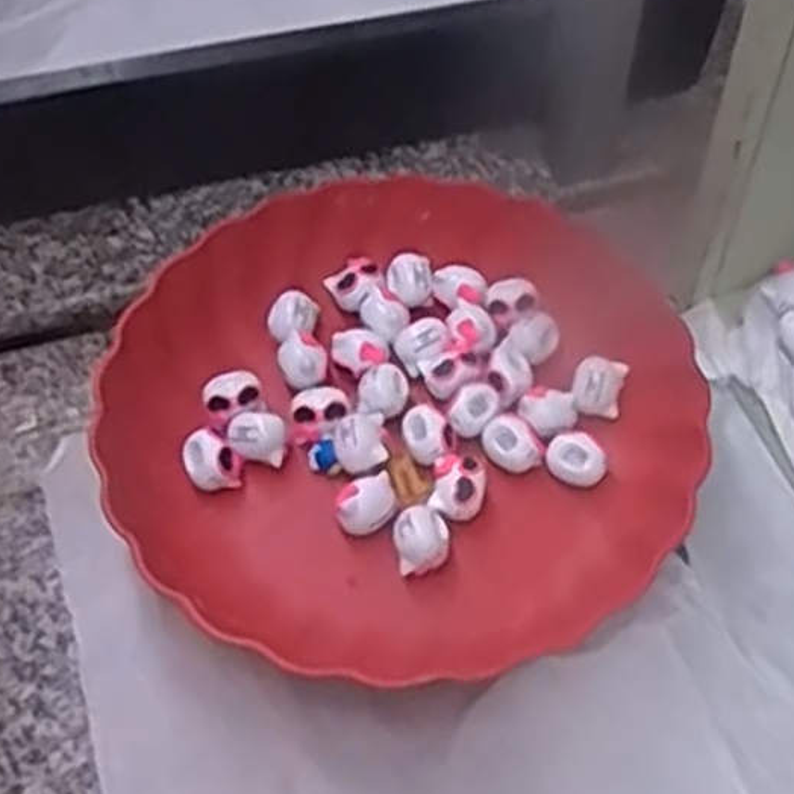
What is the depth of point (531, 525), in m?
0.458
